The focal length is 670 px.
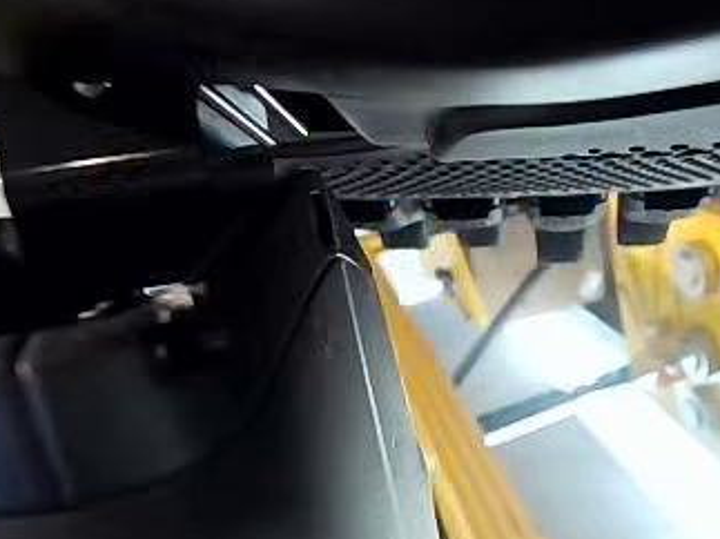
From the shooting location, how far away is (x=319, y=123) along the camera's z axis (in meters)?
0.077

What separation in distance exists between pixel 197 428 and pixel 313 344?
1.7cm

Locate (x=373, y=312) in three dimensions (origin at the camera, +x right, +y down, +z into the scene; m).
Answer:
(0.002, 0.007, 0.098)

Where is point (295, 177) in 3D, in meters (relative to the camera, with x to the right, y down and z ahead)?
(-0.007, -0.010, 0.075)

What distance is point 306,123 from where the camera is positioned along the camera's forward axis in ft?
0.251

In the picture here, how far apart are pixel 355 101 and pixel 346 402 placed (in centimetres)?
3.2

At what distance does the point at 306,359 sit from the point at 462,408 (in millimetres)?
490

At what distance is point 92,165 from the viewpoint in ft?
0.223

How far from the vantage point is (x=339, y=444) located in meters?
0.069

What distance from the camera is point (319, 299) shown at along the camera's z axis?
2.87 inches

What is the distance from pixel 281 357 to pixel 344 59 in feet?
0.087

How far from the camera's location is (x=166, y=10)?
5.6 centimetres

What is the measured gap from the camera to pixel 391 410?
0.298ft

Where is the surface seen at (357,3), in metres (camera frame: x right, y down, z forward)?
(0.000, -0.020, 0.053)

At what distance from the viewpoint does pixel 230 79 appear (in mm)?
64

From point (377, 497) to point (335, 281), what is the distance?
25 mm

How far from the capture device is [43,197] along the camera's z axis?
67 millimetres
